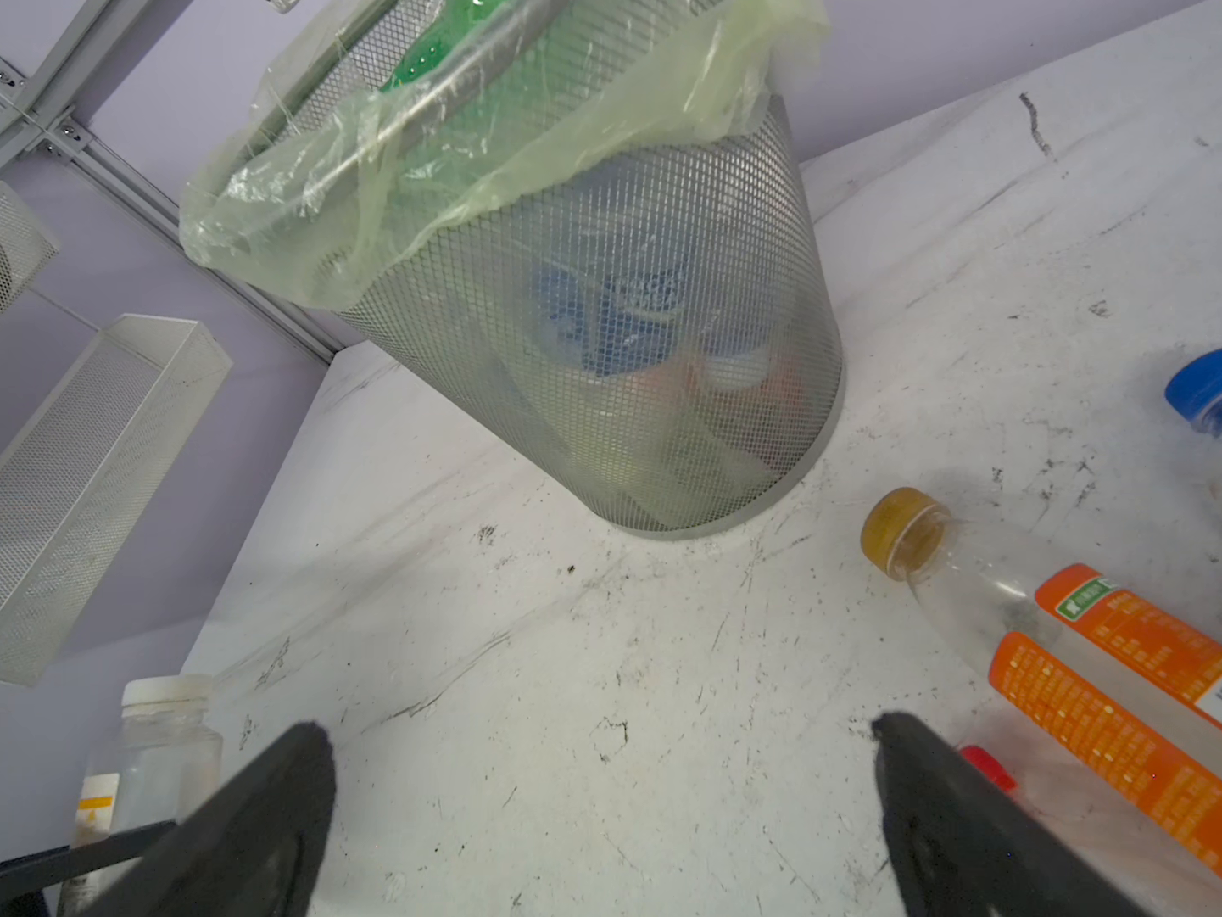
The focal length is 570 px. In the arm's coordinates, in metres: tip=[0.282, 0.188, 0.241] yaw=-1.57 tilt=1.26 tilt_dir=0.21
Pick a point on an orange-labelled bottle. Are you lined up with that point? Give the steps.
Orange-labelled bottle: at (1113, 701)
Where the gripper would land if lowered vertically: (889, 869)
Gap right in the image ≈ 0.092 m
Gap up in the image ≈ 0.032 m
Image right, in the arm's axes = (cos(yaw), sin(yaw)) = (cos(-1.57), sin(-1.57)) = (0.001, -1.000)
Image up, in the arm's axes = (-sin(yaw), cos(yaw)) = (1.000, 0.001)
Move = gap right × image right + gap up × image up = 0.092 × (0.001, -1.000) + 0.032 × (1.000, 0.001) = (0.032, -0.092) m
New position = tip + move = (0.282, 0.188) + (0.032, -0.092) = (0.314, 0.096) m
Length of the move = √(0.032² + (-0.092)²) = 0.097 m
Lined up (within 0.02 m)? 0.097 ≥ 0.02, so no
